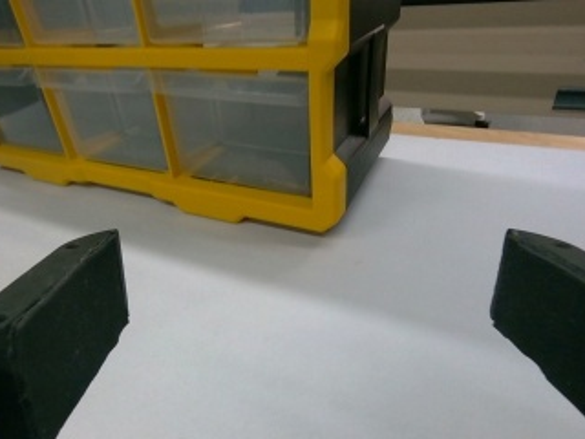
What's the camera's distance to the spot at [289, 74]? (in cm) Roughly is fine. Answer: 22 cm
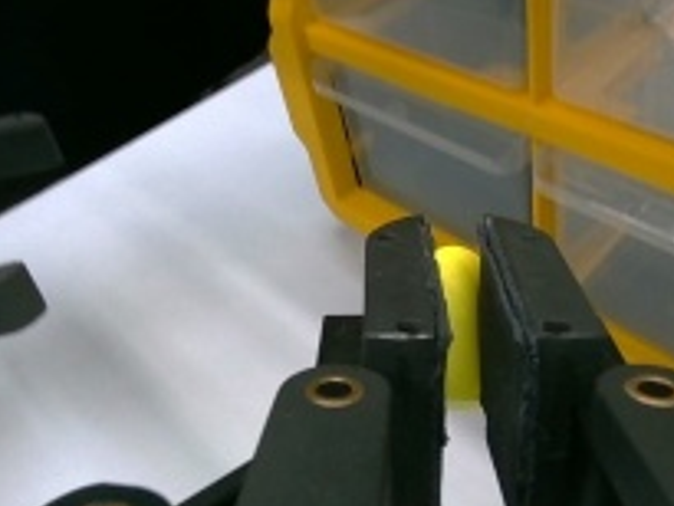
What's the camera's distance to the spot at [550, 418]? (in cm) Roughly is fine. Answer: 8 cm
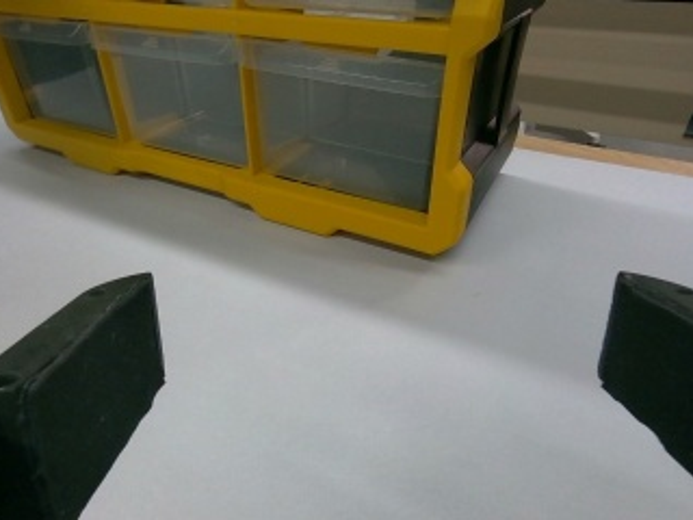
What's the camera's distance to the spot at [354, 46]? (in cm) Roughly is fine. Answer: 22 cm
